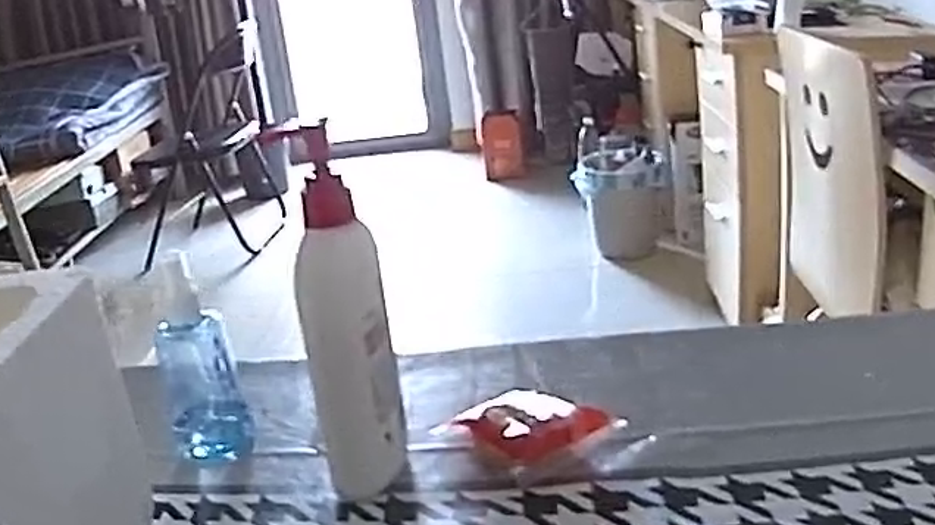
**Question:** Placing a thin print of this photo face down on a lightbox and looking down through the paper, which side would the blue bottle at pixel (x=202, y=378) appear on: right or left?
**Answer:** Right.

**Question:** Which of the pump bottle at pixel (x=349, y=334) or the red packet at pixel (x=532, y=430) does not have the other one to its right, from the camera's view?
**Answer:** The red packet.

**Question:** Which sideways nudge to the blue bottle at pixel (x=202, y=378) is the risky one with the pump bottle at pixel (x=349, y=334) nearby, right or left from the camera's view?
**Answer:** Right.

